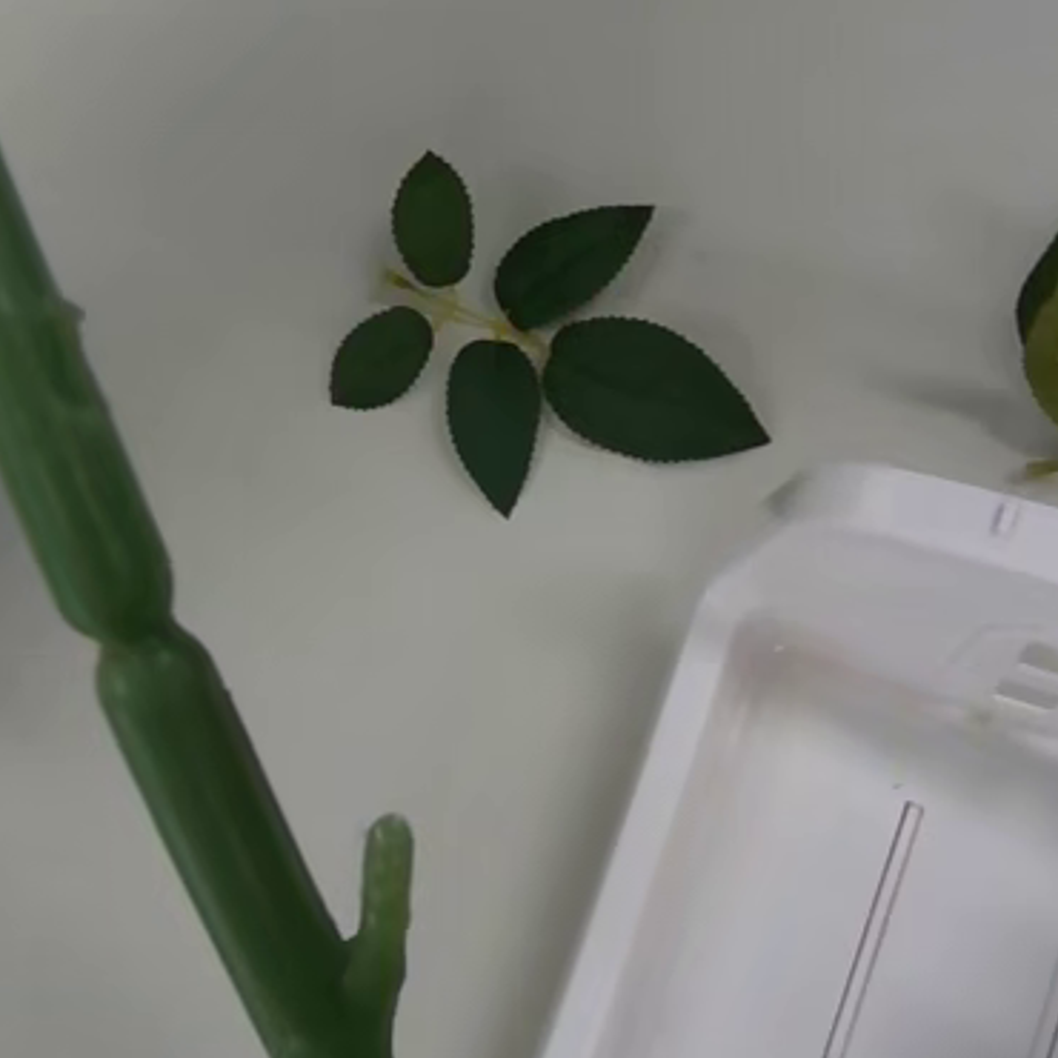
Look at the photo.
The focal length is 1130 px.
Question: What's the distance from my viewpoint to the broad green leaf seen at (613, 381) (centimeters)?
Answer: 36.3 centimeters

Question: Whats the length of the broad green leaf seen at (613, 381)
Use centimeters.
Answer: 7.2 centimeters

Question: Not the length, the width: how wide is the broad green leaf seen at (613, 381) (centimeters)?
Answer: 3.9 centimeters

